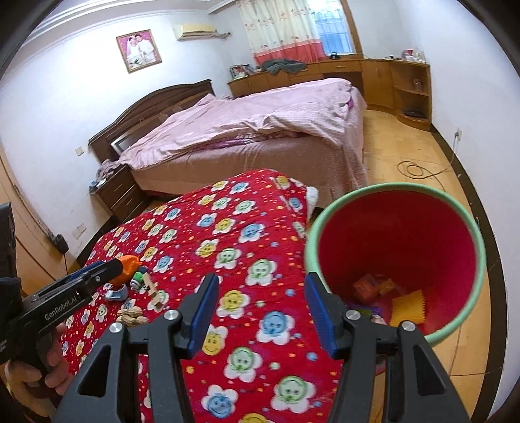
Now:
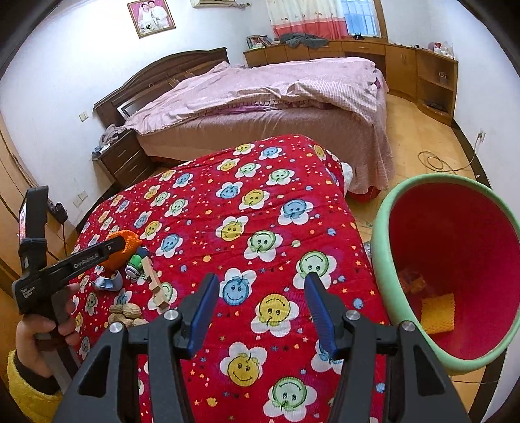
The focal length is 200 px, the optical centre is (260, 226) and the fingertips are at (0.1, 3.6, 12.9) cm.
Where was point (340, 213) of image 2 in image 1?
[284, 230]
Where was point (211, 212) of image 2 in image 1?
[193, 238]
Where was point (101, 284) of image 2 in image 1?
[111, 295]
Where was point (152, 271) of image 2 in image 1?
[151, 283]
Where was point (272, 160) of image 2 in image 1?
[239, 194]
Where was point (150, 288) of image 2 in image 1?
[149, 294]
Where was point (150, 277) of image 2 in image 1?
[149, 286]
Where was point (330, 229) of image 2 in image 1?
[274, 242]
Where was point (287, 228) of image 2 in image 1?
[245, 245]
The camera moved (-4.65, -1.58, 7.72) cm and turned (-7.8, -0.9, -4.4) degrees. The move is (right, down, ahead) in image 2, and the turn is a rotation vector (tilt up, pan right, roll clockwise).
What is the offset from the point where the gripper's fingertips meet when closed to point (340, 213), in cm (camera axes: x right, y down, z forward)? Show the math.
Same point in image 1: (284, 230)
Lens distortion: too large to triangulate
Depth by eye ≈ 20.1 cm
Right of the camera ≈ 8.4 cm
Down from the camera ≈ -1.4 cm
From the fingertips = (right, down, depth) - fingertips = (8.4, -1.4, 20.1) - (0.1, 3.6, 12.9) = (8.3, -5.0, 7.2) cm
Between the fingers? no
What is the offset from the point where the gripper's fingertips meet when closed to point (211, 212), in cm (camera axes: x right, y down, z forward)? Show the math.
Same point in image 1: (193, 238)
Lens distortion: too large to triangulate
Depth by eye ≈ 25.7 cm
Right of the camera ≈ -6.5 cm
Down from the camera ≈ -1.7 cm
From the fingertips = (right, down, depth) - fingertips = (-6.5, -1.7, 25.7) - (0.1, 3.6, 12.9) = (-6.6, -5.3, 12.8) cm
Between the fingers? no
